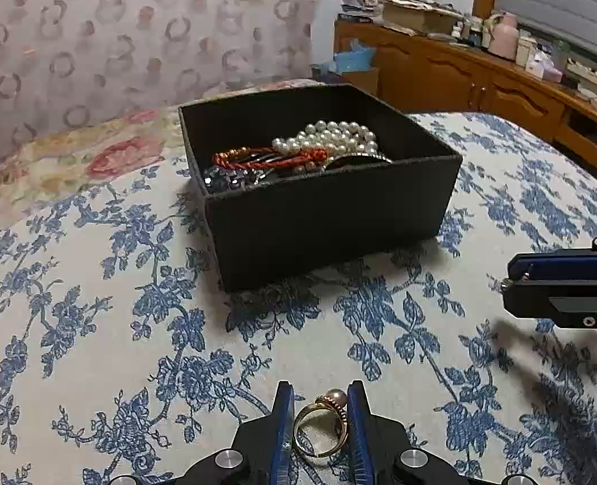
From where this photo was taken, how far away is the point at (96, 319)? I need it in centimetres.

15.6 cm.

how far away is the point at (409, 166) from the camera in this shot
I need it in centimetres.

15.3 cm.

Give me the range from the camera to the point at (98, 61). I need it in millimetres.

1468 mm.

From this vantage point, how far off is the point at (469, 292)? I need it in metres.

0.168 m.

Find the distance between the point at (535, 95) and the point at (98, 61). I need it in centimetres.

202.2 cm.

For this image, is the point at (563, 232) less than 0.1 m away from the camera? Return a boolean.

False

